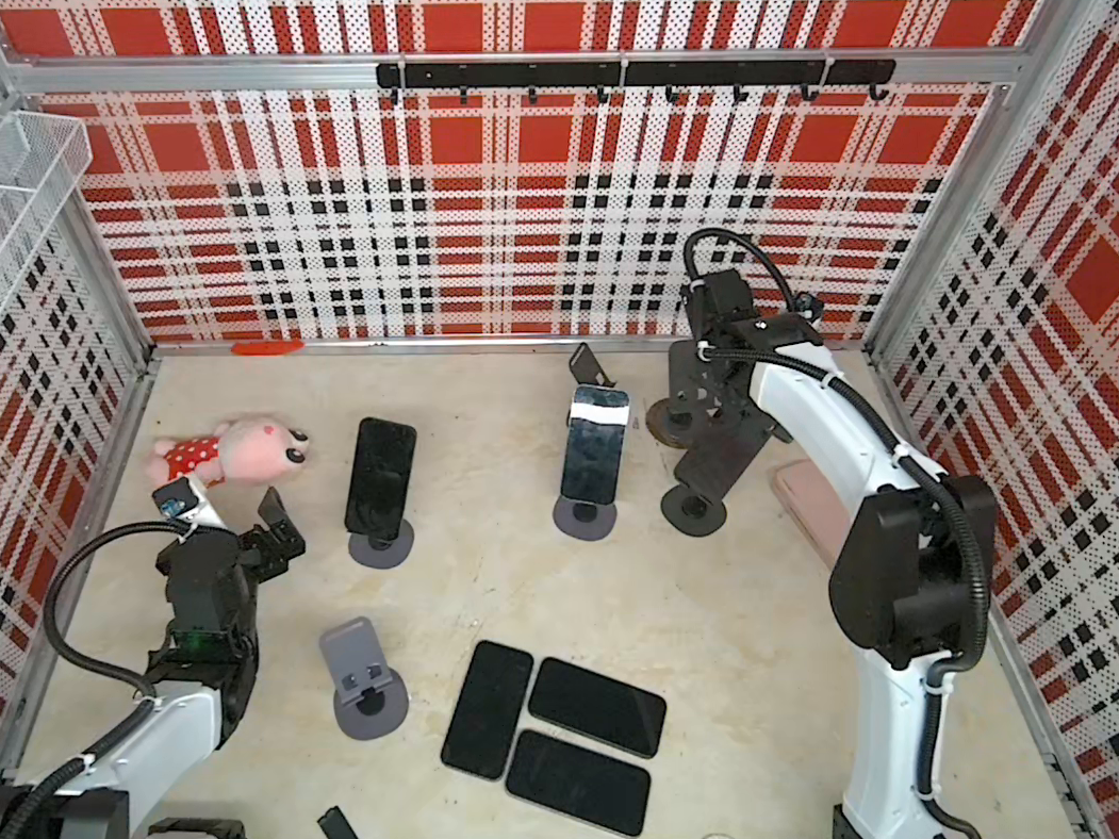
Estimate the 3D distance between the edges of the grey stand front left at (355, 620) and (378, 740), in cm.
14.8
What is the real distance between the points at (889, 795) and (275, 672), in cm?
62.9
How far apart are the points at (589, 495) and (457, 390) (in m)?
0.313
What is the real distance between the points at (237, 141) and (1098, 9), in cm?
99.2
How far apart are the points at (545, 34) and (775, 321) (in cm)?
44.6
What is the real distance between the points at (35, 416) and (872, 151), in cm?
114.0
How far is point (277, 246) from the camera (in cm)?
114.1
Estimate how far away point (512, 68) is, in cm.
90.0
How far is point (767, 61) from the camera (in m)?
0.905
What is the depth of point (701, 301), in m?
0.779
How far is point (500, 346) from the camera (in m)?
1.299
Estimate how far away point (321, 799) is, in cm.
82.2
